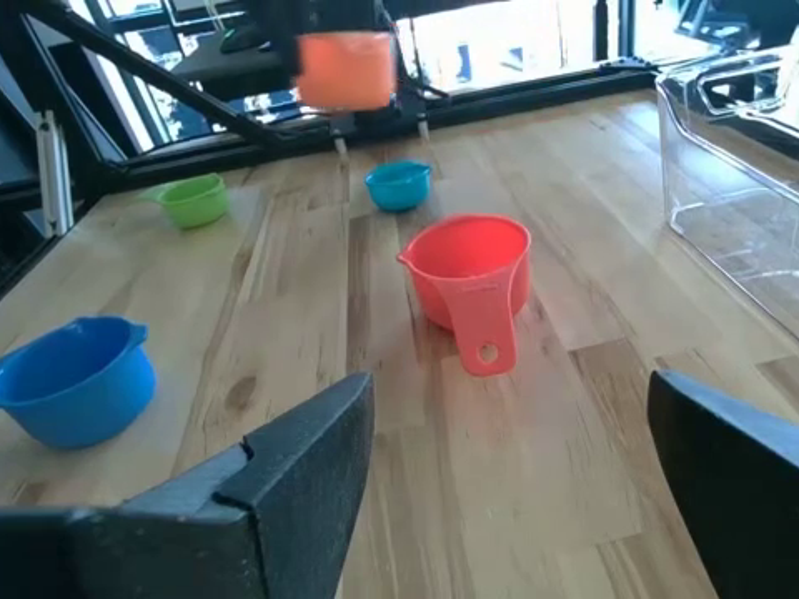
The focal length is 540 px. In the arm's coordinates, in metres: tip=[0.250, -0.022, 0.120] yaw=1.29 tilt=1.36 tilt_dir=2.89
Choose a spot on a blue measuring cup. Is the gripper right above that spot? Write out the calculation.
Blue measuring cup: at (47, 371)
Going straight down, the gripper lands: below the picture
Offset right in the picture ≈ -0.280 m
Offset up in the picture ≈ 0.166 m
Picture right, in the arm's axes = (cos(yaw), sin(yaw)) = (cos(1.29), sin(1.29)) = (0.277, 0.961)
Picture up, in the arm's axes = (-sin(yaw), cos(yaw)) = (-0.961, 0.277)
Move = offset right × picture right + offset up × picture up = -0.280 × (0.277, 0.961) + 0.166 × (-0.961, 0.277) = (-0.237, -0.223) m
Goal = tip + move = (0.250, -0.022) + (-0.237, -0.223) = (0.013, -0.245) m
Distance to move = √((-0.237)² + (-0.223)²) = 0.325 m
Lined up (within 0.02 m)? 0.325 ≥ 0.02, so no
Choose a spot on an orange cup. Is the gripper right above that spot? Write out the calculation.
Orange cup: at (347, 82)
Going straight down, the gripper lands: below the picture
Offset right in the picture ≈ -0.099 m
Offset up in the picture ≈ 0.342 m
Picture right, in the arm's axes = (cos(yaw), sin(yaw)) = (cos(1.29), sin(1.29)) = (0.277, 0.961)
Picture up, in the arm's axes = (-sin(yaw), cos(yaw)) = (-0.961, 0.277)
Move = offset right × picture right + offset up × picture up = -0.099 × (0.277, 0.961) + 0.342 × (-0.961, 0.277) = (-0.356, 0.000) m
Goal = tip + move = (0.250, -0.022) + (-0.356, 0.000) = (-0.106, -0.022) m
Distance to move = √((-0.356)² + 0.000²) = 0.356 m
Lined up (within 0.02 m)? 0.356 ≥ 0.02, so no
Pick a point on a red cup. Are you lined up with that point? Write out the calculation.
Red cup: at (465, 260)
Going straight down, the gripper lands: below the picture
Offset right in the picture ≈ -0.025 m
Offset up in the picture ≈ 0.251 m
Picture right, in the arm's axes = (cos(yaw), sin(yaw)) = (cos(1.29), sin(1.29)) = (0.277, 0.961)
Picture up, in the arm's axes = (-sin(yaw), cos(yaw)) = (-0.961, 0.277)
Move = offset right × picture right + offset up × picture up = -0.025 × (0.277, 0.961) + 0.251 × (-0.961, 0.277) = (-0.248, 0.046) m
Goal = tip + move = (0.250, -0.022) + (-0.248, 0.046) = (0.002, 0.024) m
Distance to move = √((-0.248)² + 0.046²) = 0.252 m
Lined up (within 0.02 m)? 0.252 ≥ 0.02, so no
